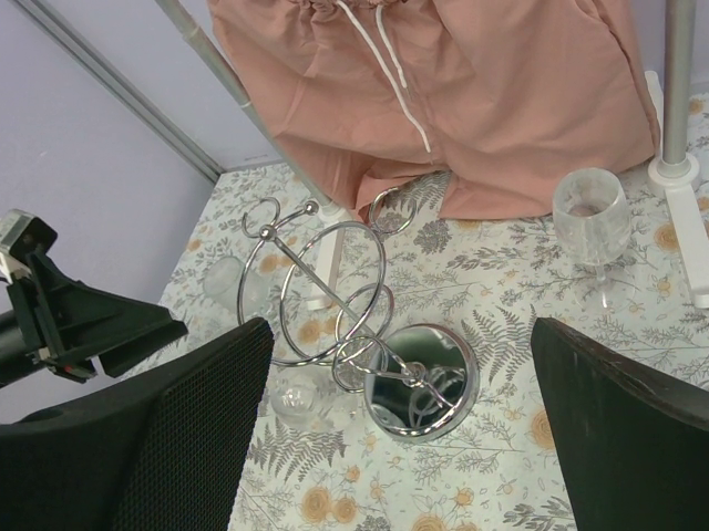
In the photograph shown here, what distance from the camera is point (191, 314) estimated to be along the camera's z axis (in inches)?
34.68

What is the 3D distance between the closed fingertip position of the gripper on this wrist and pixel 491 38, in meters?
0.364

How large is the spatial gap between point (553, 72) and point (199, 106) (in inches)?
28.37

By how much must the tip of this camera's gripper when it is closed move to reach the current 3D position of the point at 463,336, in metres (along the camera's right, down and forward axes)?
(0.123, 0.070, 0.445)

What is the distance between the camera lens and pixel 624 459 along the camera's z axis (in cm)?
8.5

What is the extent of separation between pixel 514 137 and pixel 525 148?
0.020 m

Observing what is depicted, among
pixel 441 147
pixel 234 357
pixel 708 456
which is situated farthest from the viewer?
pixel 441 147

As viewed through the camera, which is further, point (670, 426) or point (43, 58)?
point (43, 58)

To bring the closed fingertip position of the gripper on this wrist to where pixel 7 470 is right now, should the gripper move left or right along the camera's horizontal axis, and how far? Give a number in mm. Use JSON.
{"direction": "left", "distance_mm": 53}

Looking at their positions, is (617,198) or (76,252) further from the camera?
(76,252)

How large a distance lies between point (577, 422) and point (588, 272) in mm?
501

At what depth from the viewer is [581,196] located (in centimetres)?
42.9

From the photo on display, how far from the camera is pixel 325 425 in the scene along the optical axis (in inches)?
24.64

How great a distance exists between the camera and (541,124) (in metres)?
0.482

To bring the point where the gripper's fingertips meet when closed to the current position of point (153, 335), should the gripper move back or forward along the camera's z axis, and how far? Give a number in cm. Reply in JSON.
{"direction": "forward", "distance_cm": 30.7}

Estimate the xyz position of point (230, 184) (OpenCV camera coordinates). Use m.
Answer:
(-0.258, -0.172, 1.047)

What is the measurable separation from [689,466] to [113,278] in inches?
39.12

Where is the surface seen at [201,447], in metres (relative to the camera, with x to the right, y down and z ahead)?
(-0.032, 0.038, 0.104)

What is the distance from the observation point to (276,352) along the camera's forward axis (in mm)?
733

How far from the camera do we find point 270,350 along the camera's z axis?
15.6 cm

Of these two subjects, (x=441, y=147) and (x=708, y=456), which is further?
(x=441, y=147)

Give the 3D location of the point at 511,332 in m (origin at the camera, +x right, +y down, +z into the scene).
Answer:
(0.190, 0.081, 0.564)

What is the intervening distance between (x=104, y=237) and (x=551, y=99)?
2.638ft

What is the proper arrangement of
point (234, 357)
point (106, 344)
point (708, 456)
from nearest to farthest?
point (708, 456) → point (234, 357) → point (106, 344)

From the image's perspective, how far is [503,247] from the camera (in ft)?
2.073

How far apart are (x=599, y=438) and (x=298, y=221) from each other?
0.796m

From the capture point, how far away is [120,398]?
91 mm
